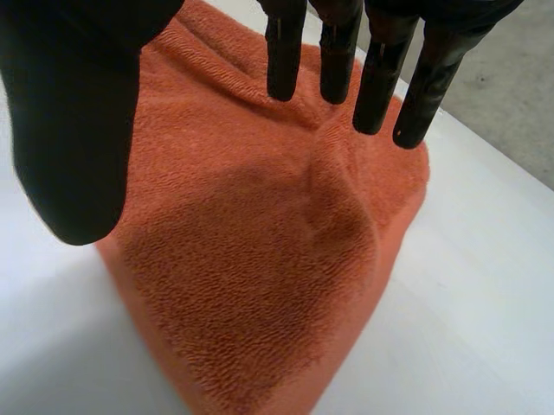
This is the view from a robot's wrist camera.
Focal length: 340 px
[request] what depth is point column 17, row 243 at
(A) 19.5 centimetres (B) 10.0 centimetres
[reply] A
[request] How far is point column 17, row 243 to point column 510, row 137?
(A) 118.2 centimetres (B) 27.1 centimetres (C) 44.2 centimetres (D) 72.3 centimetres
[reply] D
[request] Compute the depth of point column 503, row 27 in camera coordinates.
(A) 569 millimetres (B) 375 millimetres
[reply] A
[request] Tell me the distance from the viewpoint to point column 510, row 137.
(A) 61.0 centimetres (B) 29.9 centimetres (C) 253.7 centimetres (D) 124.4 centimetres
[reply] A
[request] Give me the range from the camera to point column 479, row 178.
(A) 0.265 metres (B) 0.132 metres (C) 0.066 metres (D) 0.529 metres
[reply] D
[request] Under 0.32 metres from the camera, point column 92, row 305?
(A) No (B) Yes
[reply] B
